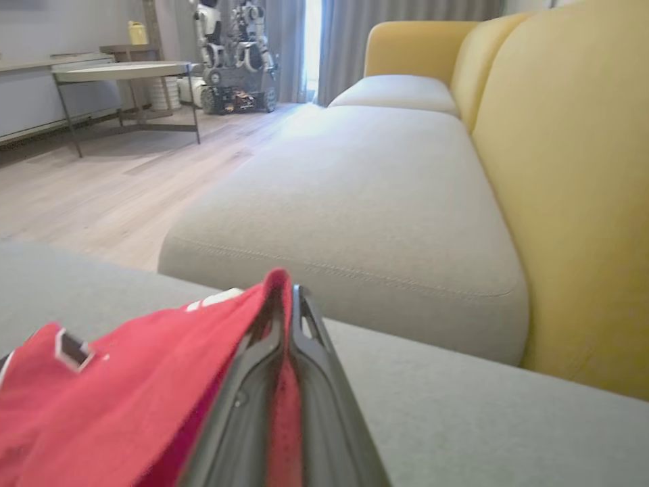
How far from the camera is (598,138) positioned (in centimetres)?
42.6

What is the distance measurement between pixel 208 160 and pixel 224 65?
5.538 ft

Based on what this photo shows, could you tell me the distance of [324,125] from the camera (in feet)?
3.434

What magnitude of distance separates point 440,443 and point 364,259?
272 millimetres

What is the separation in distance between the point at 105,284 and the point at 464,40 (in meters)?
2.451

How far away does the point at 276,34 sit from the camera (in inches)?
127.54

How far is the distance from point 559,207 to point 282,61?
3424mm

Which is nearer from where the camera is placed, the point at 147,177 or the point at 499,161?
the point at 499,161

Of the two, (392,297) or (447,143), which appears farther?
(447,143)

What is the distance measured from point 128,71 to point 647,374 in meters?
2.159

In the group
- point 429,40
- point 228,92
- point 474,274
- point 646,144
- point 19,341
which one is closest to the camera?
point 19,341

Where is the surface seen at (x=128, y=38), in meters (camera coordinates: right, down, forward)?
(-1.683, -1.774, 2.783)

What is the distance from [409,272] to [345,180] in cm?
25.7

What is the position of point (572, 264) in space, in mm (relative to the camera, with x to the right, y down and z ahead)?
(286, 26, 414)

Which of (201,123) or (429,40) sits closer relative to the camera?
(429,40)

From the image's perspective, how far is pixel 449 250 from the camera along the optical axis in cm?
47.6

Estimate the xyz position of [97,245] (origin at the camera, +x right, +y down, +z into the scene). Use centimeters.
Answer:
(-78.6, 0.2, 107.0)

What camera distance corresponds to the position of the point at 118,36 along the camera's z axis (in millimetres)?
2699

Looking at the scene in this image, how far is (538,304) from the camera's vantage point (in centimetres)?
46.5

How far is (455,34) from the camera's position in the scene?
7.361ft

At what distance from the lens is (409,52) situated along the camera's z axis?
7.837 ft

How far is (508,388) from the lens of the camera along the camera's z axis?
0.262 metres

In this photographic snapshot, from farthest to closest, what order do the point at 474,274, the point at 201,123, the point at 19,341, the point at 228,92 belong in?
the point at 228,92, the point at 201,123, the point at 474,274, the point at 19,341
